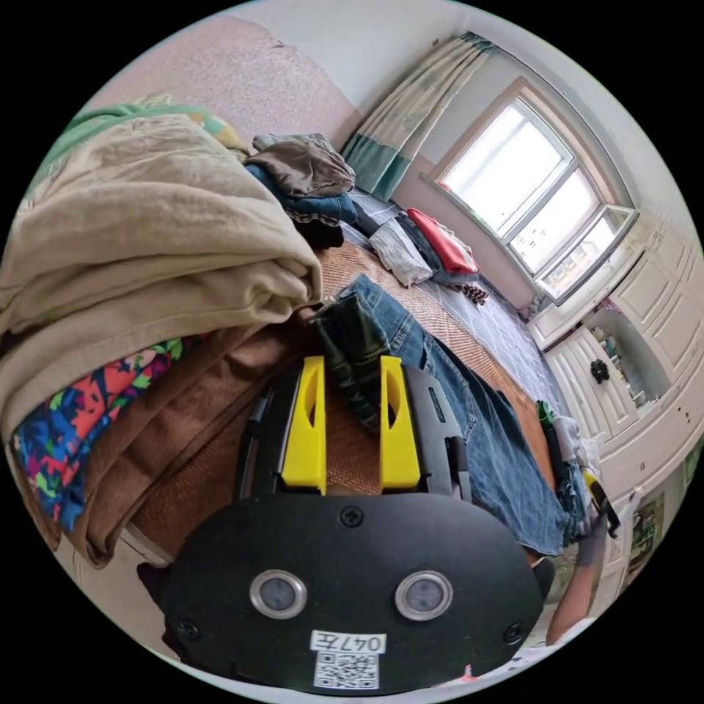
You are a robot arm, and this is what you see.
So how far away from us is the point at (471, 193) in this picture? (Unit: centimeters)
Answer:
230.9 cm
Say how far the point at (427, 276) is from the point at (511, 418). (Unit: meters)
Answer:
0.748 m
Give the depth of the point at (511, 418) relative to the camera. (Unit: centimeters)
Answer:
58.4 cm
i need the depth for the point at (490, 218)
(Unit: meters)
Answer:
2.479 m
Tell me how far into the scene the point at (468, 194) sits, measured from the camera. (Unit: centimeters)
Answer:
233.2 cm
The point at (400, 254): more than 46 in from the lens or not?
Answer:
no
